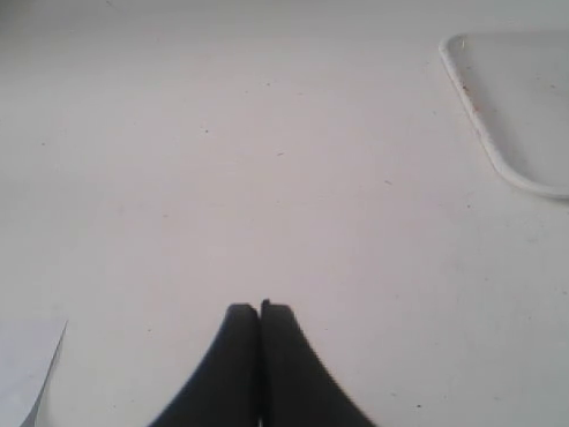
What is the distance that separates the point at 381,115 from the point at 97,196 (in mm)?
203

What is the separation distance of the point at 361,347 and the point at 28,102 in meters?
0.31

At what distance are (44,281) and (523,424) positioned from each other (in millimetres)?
237

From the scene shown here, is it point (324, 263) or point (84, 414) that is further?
point (324, 263)

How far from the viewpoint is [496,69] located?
44.5cm

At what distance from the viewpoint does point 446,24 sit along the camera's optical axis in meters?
0.50

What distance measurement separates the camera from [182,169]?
36.4 cm

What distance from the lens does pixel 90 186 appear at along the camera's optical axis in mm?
350

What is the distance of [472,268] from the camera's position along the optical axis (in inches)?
12.12

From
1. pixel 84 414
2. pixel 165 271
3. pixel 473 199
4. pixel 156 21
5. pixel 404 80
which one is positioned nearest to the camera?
pixel 84 414

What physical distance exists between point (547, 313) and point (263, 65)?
0.910ft

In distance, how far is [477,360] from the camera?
26.9 cm

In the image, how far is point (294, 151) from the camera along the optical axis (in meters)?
0.38

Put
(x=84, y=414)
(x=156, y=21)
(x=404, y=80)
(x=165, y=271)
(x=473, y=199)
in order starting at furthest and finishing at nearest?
1. (x=156, y=21)
2. (x=404, y=80)
3. (x=473, y=199)
4. (x=165, y=271)
5. (x=84, y=414)

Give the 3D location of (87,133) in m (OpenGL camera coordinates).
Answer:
(-0.138, 0.056, -0.391)

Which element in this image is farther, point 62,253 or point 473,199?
point 473,199

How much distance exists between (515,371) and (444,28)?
0.33m

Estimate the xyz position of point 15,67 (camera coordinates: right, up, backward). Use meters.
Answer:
(-0.219, 0.119, -0.452)

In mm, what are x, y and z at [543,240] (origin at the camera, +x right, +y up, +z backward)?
(141, -15, -323)

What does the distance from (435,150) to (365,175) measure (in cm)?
5.5

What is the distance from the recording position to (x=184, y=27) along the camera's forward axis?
0.50m

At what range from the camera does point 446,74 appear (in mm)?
444

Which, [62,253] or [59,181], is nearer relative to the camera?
[62,253]
